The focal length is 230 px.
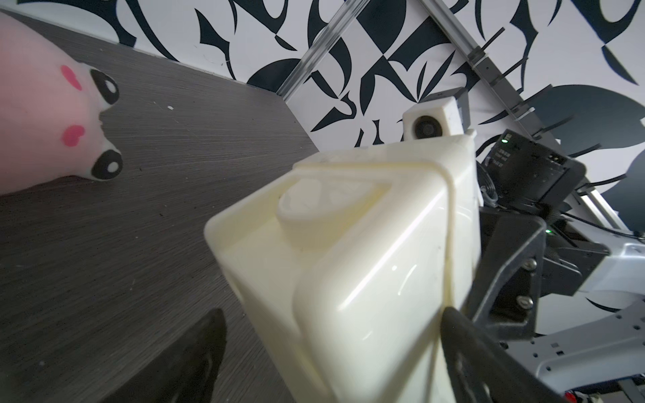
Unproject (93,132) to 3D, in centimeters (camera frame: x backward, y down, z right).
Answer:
(-18.5, -4.8, -19.2)

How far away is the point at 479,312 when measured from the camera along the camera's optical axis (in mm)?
99

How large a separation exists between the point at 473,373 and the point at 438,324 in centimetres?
1.7

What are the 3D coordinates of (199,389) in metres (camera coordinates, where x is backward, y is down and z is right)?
(-0.080, 0.065, -0.045)

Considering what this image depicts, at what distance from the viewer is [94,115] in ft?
0.604

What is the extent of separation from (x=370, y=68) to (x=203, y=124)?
1.798 feet

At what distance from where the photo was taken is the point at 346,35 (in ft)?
2.333

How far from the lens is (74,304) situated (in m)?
0.162

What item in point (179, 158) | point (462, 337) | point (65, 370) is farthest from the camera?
point (179, 158)

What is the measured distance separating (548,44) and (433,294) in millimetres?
803

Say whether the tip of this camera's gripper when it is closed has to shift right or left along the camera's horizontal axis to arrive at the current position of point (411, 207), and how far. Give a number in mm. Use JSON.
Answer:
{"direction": "right", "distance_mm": 27}

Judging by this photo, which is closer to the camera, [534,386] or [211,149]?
[534,386]

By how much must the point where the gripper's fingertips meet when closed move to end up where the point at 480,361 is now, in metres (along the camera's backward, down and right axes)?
(0.025, -0.001, 0.048)

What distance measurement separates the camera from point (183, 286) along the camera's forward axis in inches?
8.66

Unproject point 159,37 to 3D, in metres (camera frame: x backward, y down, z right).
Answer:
(-0.401, -0.263, -0.298)

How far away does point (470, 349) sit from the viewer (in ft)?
0.246

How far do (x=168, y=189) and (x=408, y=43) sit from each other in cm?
71.9

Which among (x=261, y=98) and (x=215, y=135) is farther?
(x=261, y=98)

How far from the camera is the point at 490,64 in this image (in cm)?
61.0

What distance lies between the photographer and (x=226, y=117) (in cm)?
45.5

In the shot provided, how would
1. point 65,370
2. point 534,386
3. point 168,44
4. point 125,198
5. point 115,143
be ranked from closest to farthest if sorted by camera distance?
1. point 534,386
2. point 65,370
3. point 125,198
4. point 115,143
5. point 168,44

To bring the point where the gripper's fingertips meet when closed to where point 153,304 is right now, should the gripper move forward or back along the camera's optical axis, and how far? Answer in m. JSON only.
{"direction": "forward", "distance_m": 0.100}

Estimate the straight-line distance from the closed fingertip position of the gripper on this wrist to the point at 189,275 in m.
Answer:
0.196

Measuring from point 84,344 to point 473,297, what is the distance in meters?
0.246

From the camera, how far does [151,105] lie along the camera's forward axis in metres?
0.323

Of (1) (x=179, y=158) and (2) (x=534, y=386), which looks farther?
(1) (x=179, y=158)

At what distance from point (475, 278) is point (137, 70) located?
479 mm
